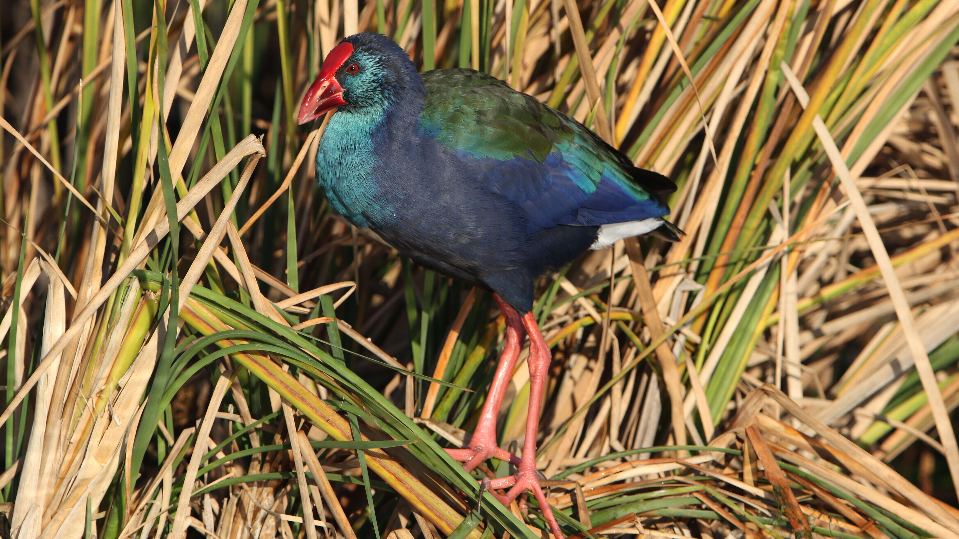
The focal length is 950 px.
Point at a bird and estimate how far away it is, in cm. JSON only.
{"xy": [475, 197], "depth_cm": 67.3}
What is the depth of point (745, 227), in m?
0.768
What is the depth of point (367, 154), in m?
0.659
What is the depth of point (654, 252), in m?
0.805
